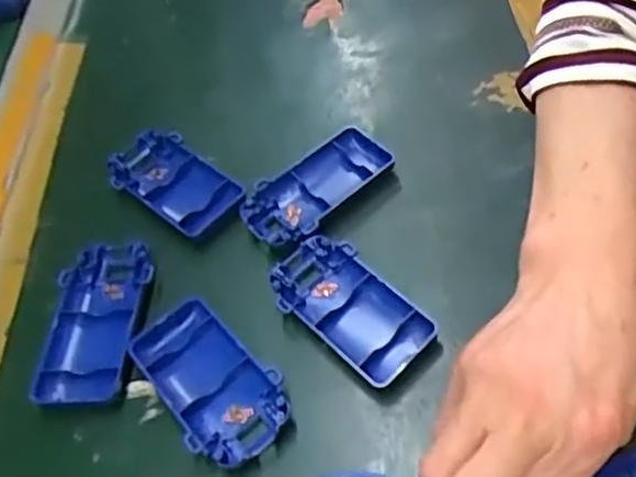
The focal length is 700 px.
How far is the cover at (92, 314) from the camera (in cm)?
38.4
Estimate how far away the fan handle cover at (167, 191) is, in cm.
44.7
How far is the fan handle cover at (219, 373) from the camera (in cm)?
35.8
